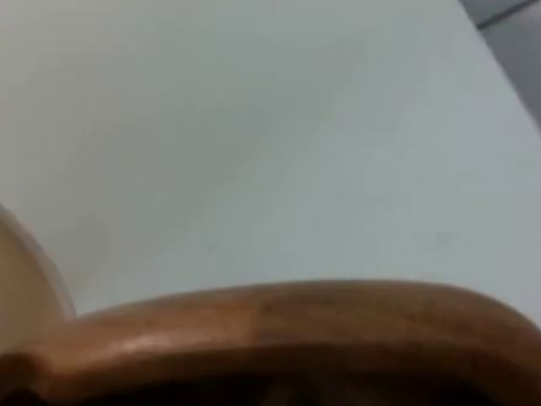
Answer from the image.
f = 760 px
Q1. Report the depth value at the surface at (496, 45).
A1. 529 millimetres

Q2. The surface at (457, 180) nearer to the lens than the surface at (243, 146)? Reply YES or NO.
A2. NO

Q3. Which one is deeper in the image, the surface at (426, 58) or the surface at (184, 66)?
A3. the surface at (426, 58)

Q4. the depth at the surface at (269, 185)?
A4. 416 millimetres

